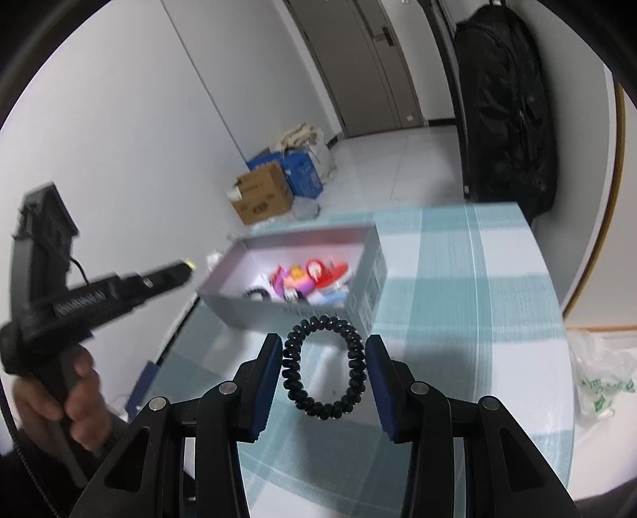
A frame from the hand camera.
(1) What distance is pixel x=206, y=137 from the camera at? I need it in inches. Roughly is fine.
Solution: 39 in.
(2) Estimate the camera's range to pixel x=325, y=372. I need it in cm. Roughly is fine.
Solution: Roughly 20 cm.
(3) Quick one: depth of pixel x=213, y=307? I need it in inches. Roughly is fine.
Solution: 10 in or so.
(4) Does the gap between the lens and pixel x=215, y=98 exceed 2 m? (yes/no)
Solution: no
